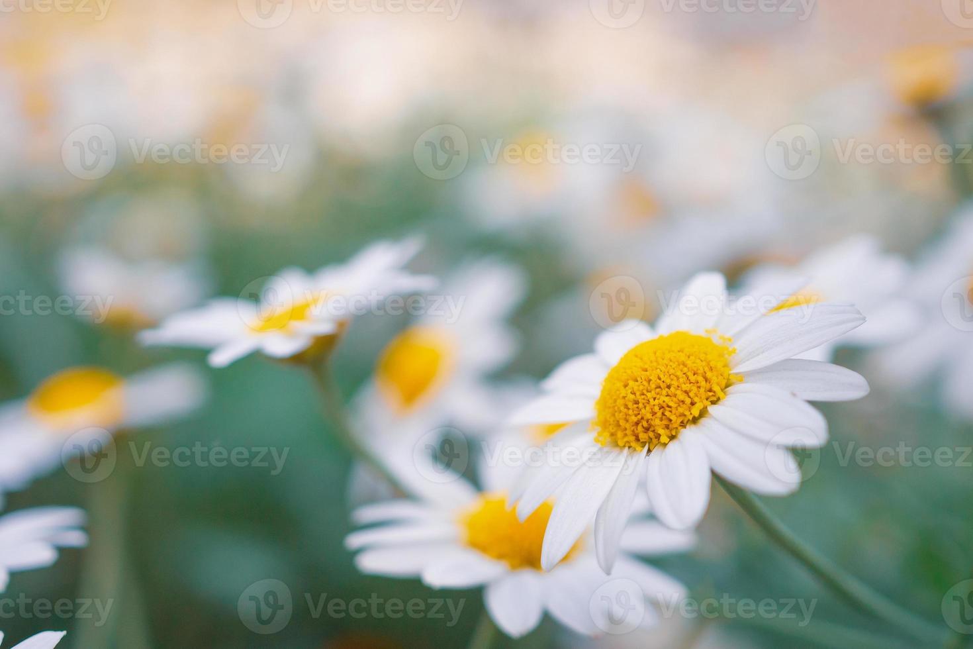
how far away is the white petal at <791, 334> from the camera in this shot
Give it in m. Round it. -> 0.10 m
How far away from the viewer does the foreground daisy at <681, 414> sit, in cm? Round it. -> 10 cm
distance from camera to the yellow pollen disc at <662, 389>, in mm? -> 105 mm
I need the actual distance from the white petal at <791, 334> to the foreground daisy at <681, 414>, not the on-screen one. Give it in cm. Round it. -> 1 cm
